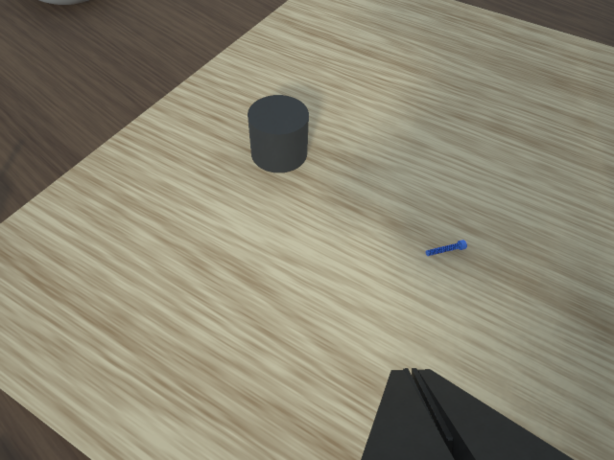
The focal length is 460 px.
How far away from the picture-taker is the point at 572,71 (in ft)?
1.033

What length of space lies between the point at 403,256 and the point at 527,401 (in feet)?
0.256

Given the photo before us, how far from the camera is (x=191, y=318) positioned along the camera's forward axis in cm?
19.6

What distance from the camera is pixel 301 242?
22.1 centimetres

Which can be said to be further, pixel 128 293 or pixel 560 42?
pixel 560 42

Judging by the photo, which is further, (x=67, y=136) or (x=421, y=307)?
(x=67, y=136)

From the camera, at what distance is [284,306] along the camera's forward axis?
0.201 m

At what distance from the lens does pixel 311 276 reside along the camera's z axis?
0.210m

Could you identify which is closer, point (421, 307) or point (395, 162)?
point (421, 307)

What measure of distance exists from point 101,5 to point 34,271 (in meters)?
0.242

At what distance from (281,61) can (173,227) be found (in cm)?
15.0

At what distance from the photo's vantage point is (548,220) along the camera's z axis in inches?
9.23

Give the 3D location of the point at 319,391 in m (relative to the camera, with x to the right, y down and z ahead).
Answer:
(0.005, 0.063, 0.179)

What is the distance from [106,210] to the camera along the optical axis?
0.754 ft

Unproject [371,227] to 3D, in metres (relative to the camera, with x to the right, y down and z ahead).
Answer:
(0.032, -0.001, 0.228)

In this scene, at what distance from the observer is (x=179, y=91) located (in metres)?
0.289

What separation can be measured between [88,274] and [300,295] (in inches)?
3.78
